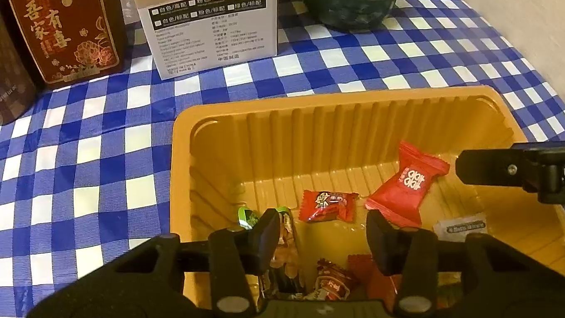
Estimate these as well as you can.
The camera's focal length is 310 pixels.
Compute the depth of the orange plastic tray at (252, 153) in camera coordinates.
The orange plastic tray at (252, 153) sits about 23.0 cm away.
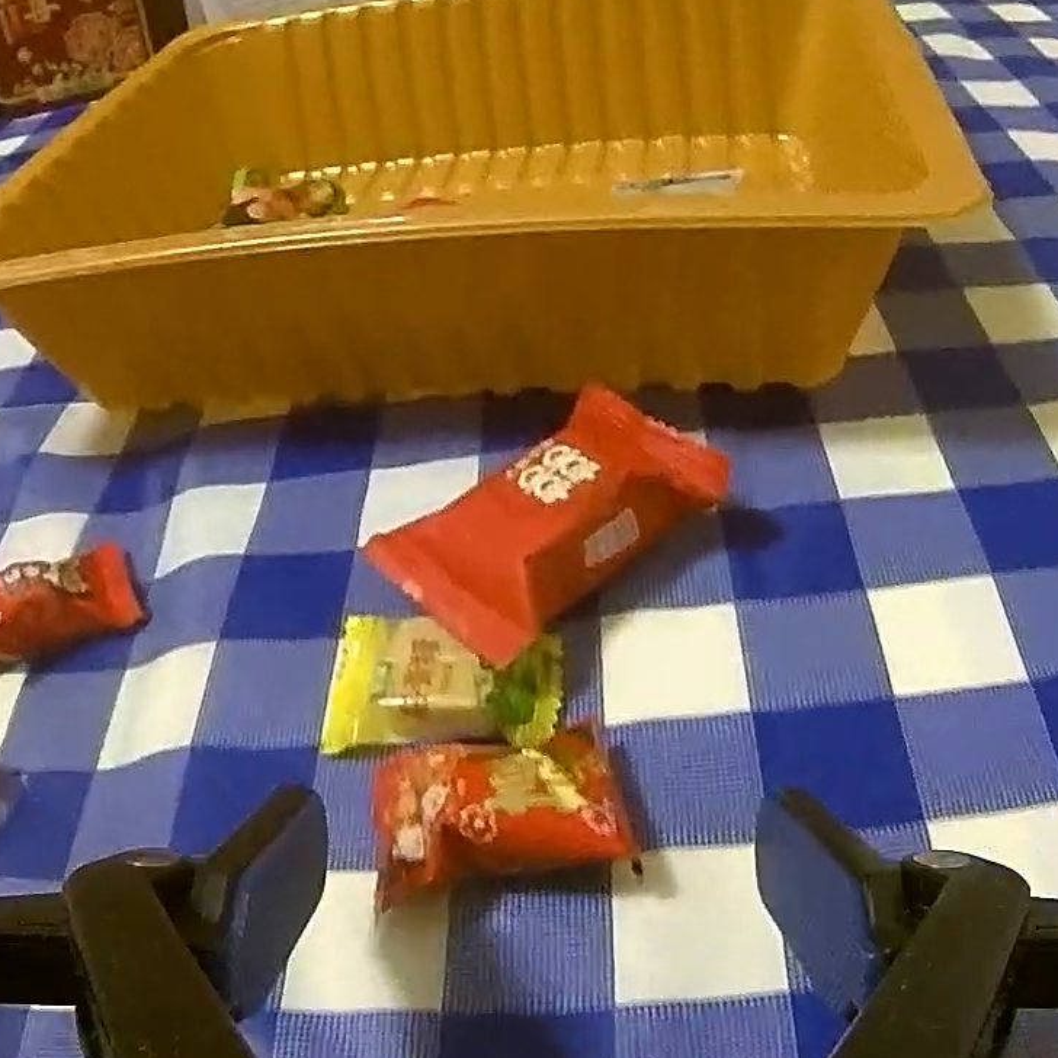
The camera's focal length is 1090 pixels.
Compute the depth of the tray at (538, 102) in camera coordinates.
The tray at (538, 102) sits about 39.0 cm away.
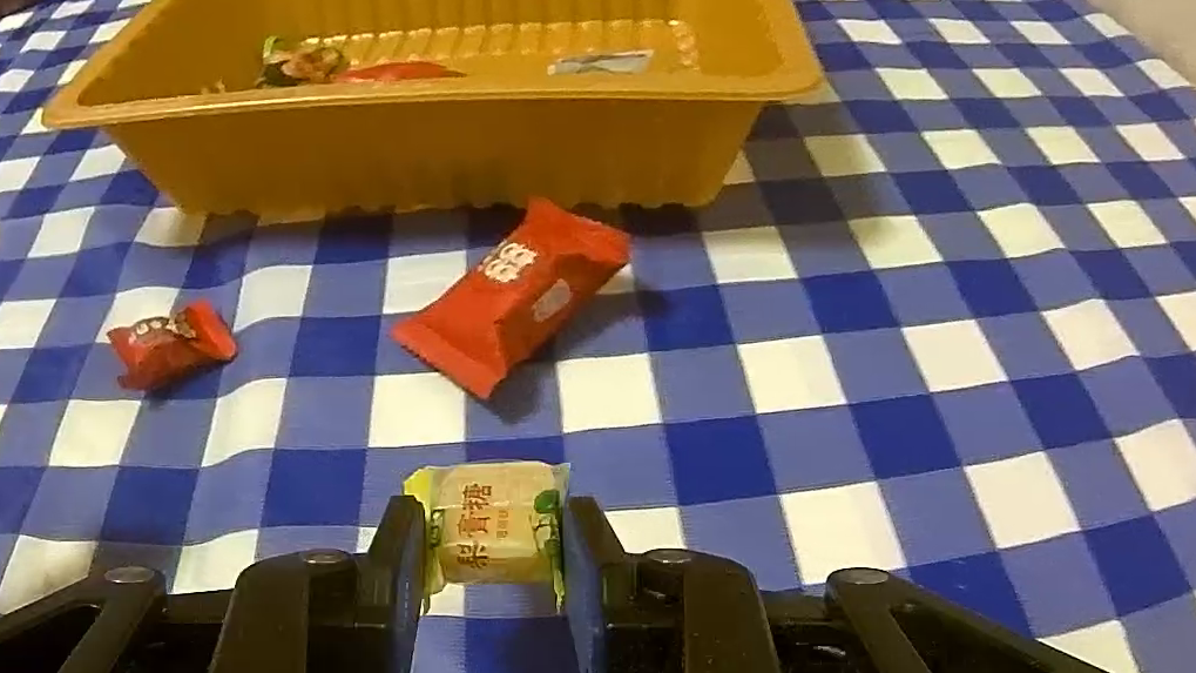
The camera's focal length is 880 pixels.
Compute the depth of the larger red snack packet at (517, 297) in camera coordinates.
The larger red snack packet at (517, 297) sits about 25.1 cm away.
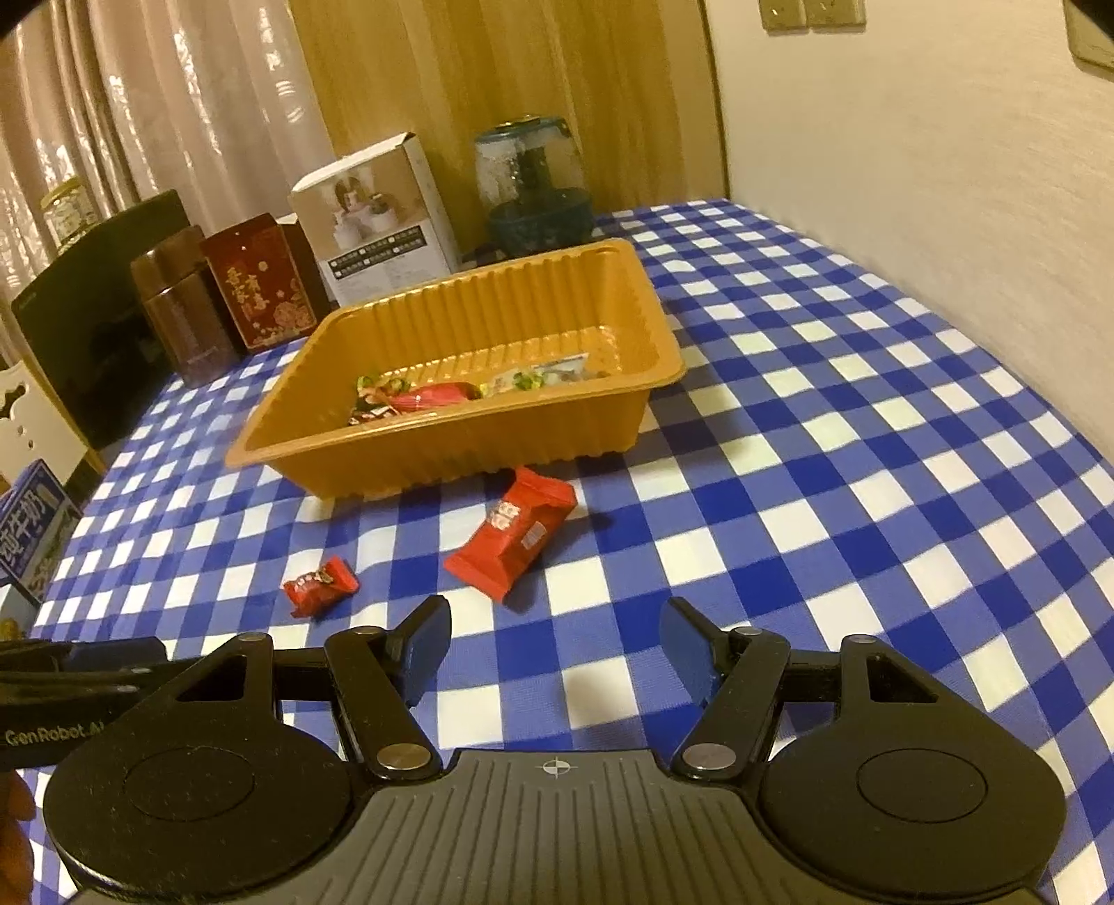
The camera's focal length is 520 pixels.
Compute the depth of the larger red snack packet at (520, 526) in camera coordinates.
The larger red snack packet at (520, 526) sits about 24.2 cm away.
